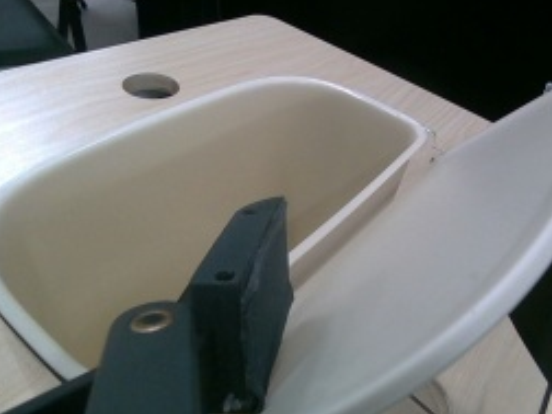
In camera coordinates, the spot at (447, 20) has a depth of 73.5 cm.
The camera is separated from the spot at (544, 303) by 7.9 cm.
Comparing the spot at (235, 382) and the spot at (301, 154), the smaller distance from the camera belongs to the spot at (235, 382).
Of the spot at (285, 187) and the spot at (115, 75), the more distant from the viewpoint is the spot at (115, 75).
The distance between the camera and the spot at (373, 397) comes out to 6.4 cm.
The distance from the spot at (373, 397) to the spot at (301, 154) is 17.1 cm.
